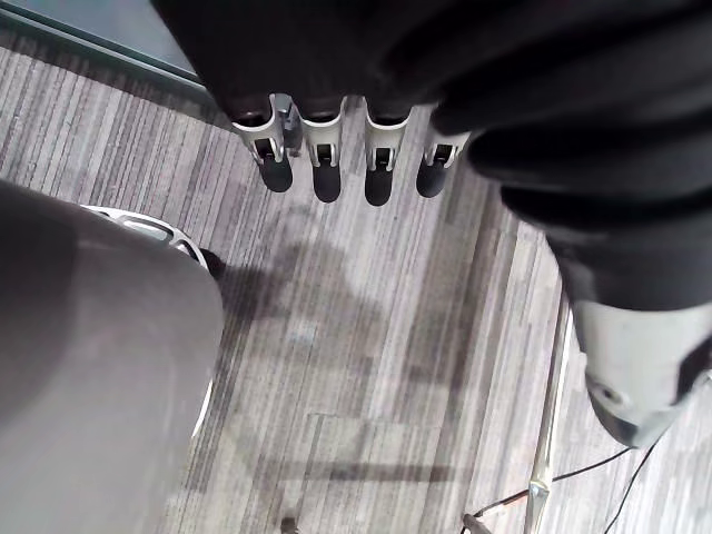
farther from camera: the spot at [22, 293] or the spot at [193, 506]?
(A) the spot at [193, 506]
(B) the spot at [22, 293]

A

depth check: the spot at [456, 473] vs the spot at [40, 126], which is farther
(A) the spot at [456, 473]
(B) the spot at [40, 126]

A

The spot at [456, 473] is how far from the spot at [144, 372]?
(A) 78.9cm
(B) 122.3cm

A

